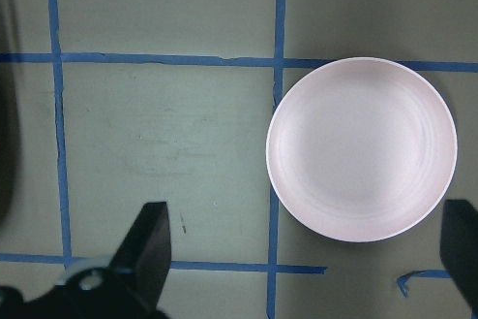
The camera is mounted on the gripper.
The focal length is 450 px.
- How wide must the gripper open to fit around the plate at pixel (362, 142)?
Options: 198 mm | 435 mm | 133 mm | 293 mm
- 198 mm
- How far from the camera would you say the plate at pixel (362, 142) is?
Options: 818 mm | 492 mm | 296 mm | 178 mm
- 492 mm
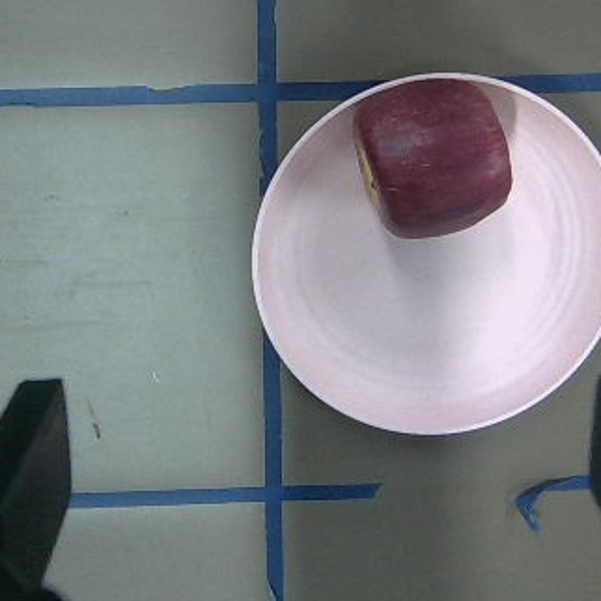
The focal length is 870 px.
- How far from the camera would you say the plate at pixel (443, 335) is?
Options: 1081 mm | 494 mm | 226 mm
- 494 mm
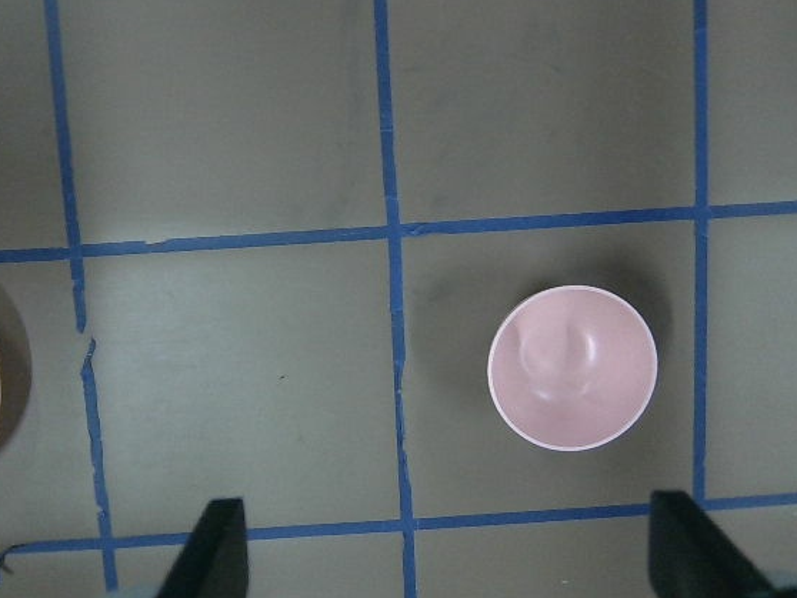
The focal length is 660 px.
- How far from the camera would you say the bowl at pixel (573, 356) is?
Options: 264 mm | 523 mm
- 523 mm
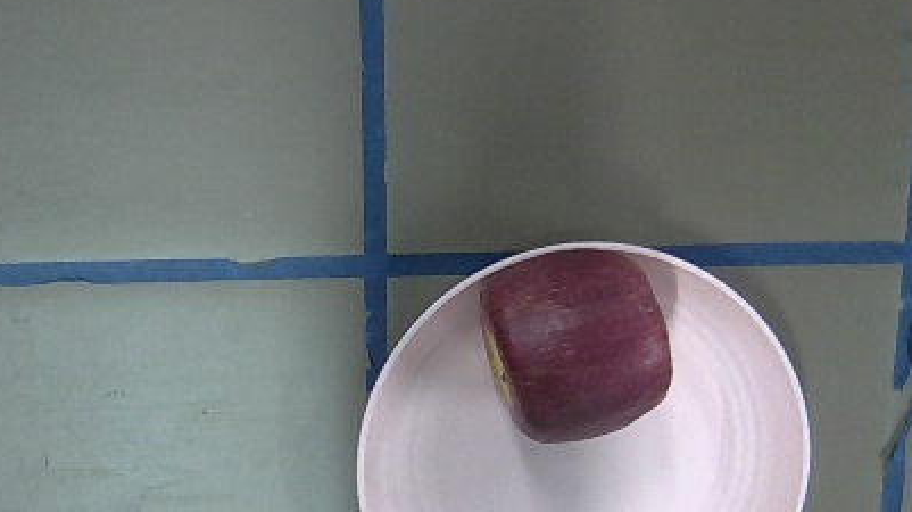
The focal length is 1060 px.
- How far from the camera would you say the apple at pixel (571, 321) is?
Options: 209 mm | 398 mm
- 398 mm
